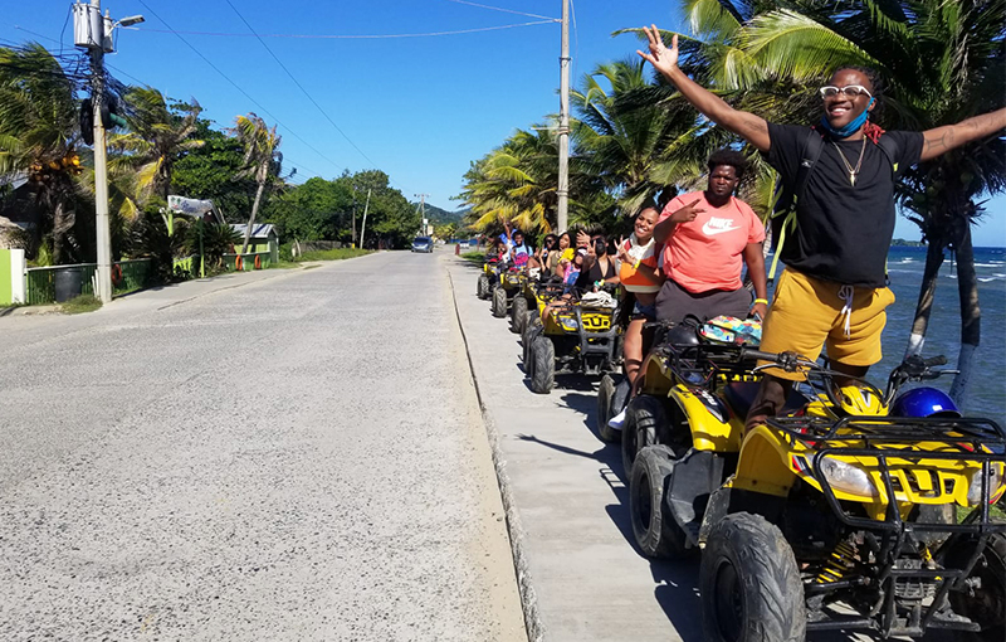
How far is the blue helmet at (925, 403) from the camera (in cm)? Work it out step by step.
Opposite edges: (890, 410), (959, 410)
Real size: about 27.9 cm
Size in the image = 959 - 890 = 69 px
Focal length: about 800 px
Distance from the camera = focal length * real size / size in the image = 800 * 27.9 / 69 = 323.5 cm
